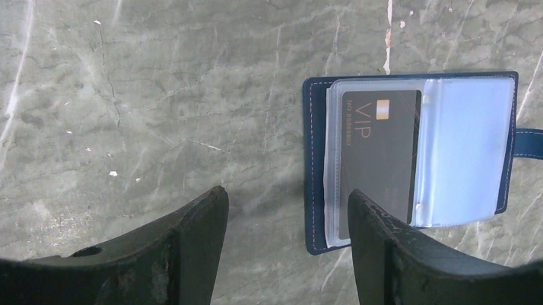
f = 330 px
I'd like the distance from the camera to the black VIP credit card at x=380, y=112. In inches, please.
Roughly 7.3 in.
How far is the card holder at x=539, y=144 from the end of the gripper fingers (inches)?
7.6 in.
L/R offset to the black VIP credit card from the tips (inches)?
Something like 2.0 in right.
